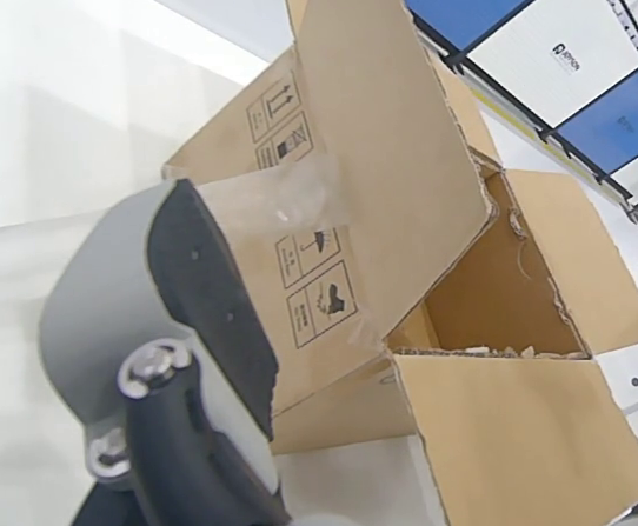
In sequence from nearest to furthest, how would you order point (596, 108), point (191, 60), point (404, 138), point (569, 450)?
point (404, 138) < point (569, 450) < point (191, 60) < point (596, 108)

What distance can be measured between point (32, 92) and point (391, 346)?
363 millimetres

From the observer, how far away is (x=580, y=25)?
320.9 centimetres

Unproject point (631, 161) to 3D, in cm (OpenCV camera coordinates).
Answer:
(301.0, -96.6, 492.3)

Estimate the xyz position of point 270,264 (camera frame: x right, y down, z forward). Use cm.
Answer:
(-2.9, 0.0, 37.4)

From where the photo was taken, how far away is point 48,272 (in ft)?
1.295

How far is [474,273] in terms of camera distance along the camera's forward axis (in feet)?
1.961

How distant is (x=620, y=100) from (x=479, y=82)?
1.411m

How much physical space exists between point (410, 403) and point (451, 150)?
5.04 inches

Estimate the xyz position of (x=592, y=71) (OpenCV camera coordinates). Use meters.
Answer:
(1.927, -1.379, 3.623)

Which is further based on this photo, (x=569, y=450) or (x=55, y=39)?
(x=55, y=39)

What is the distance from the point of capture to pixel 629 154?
4768 mm

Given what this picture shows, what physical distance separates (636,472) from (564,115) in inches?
165.38

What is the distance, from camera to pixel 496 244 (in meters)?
0.578

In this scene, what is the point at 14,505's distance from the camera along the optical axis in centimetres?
32.5

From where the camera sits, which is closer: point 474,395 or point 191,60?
point 474,395

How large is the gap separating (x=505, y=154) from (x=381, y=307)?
11.129 ft

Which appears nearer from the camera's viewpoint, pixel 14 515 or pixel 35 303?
pixel 14 515

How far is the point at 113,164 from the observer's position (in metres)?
0.467

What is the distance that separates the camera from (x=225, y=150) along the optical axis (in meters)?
0.437

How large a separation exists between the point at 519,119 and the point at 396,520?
13.023ft

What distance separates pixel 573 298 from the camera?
500 millimetres

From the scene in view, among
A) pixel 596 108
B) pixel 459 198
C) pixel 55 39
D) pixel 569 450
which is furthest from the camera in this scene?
pixel 596 108
